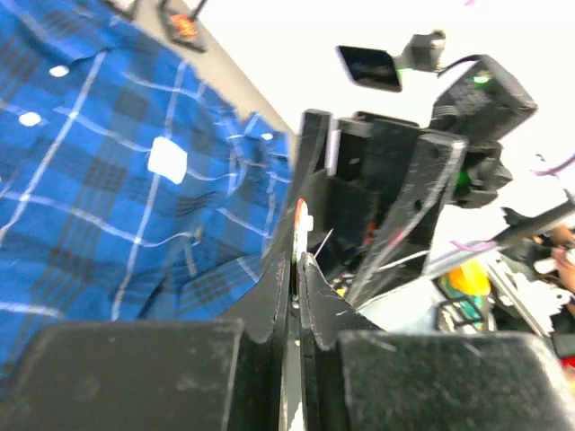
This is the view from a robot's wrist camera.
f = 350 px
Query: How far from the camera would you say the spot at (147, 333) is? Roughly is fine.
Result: 0.03 metres
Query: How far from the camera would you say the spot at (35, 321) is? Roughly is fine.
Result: 0.25 metres
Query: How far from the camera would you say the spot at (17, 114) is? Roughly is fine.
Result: 0.34 metres
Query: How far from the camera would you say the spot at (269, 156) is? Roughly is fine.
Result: 0.58 metres
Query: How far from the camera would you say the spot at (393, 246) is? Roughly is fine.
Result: 0.22 metres
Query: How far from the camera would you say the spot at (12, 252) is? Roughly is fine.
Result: 0.27 metres
